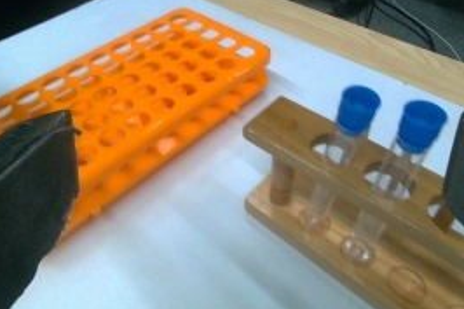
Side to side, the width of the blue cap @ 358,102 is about 0.6 inches.
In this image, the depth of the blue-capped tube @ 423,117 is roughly 5.9 inches.
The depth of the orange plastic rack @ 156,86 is 11.8 inches.
